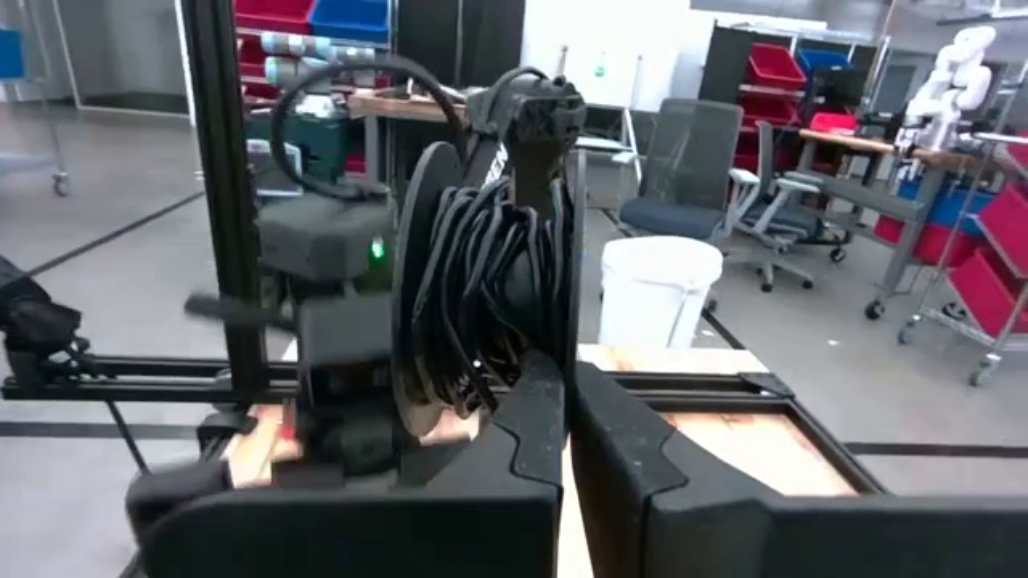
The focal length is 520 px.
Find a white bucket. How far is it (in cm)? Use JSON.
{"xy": [662, 270], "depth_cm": 177.0}
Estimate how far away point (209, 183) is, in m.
0.535
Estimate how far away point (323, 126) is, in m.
2.162
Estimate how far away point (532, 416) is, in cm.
7.7
